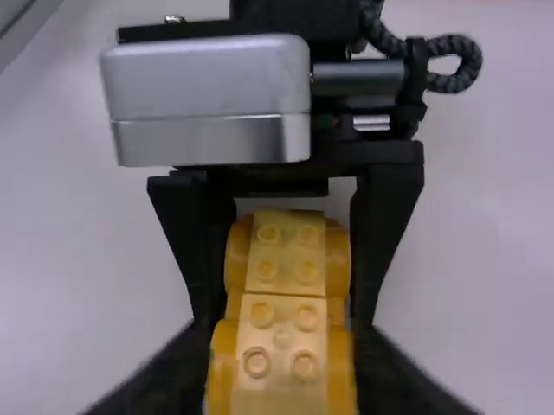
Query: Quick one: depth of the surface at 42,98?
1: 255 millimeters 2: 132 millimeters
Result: 1
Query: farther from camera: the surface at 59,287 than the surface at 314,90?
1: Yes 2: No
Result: 1
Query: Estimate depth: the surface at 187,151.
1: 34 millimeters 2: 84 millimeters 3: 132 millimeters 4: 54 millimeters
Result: 2
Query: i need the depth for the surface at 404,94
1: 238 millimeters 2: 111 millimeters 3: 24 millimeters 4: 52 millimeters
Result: 2
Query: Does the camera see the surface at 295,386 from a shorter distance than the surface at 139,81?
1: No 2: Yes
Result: 1
